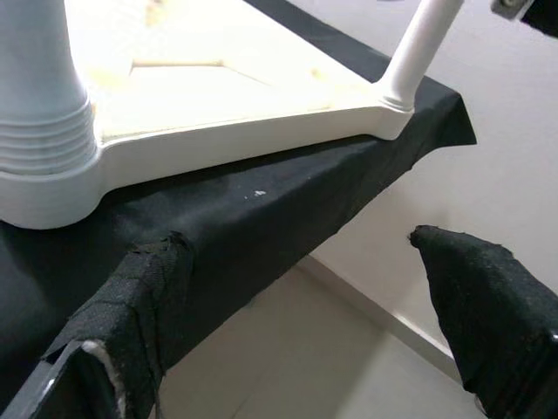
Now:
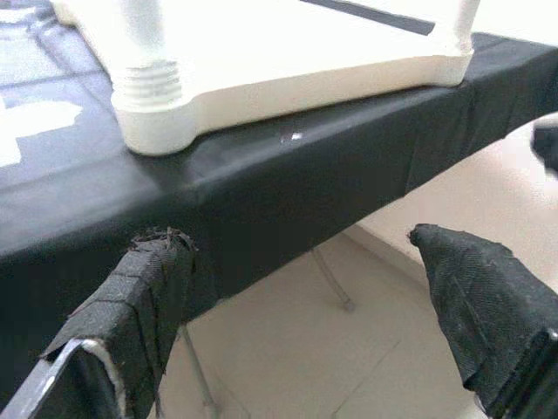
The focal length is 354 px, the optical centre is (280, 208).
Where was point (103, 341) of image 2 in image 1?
on the gripper
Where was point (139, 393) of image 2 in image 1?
on the gripper
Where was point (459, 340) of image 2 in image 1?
on the gripper
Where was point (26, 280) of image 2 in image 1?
out of view
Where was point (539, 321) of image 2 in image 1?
on the gripper
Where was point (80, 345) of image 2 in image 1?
on the gripper
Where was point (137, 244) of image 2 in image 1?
on the gripper
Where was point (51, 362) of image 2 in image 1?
on the gripper
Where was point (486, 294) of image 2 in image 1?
on the gripper
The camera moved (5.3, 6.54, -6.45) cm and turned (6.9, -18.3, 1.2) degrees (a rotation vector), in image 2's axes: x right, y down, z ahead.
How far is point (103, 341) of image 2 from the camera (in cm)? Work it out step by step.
Match in image 1: it moves with the camera, so can't triangulate
Depth ≈ 5.9 cm
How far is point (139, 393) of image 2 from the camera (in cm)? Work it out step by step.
Match in image 1: it moves with the camera, so can't triangulate
Depth ≈ 7.0 cm
